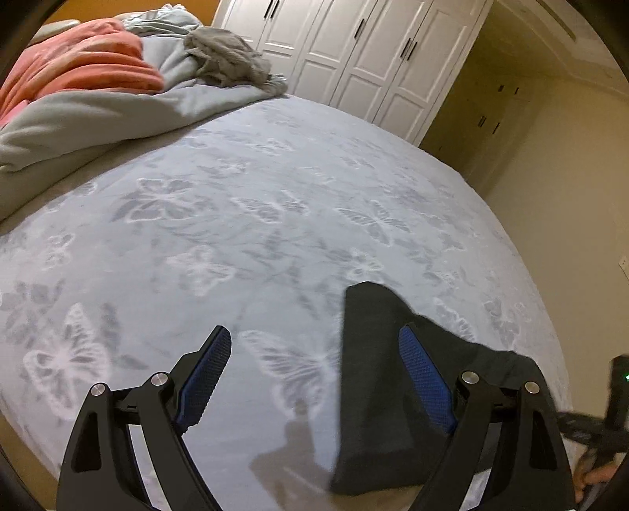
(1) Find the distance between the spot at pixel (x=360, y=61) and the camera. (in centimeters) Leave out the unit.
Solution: 149.6
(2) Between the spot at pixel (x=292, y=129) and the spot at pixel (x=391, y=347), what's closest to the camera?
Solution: spot at pixel (x=391, y=347)
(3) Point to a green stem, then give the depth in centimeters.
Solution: not in this picture
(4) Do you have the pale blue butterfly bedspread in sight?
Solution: yep
